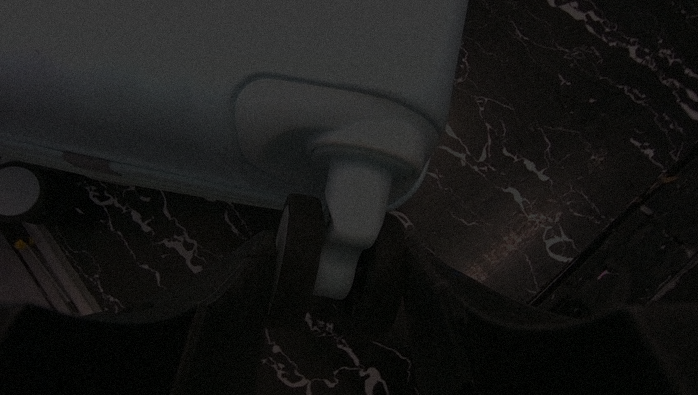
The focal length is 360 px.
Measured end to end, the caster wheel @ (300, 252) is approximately 2 inches.
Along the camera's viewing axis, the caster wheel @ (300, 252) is 5 inches out.
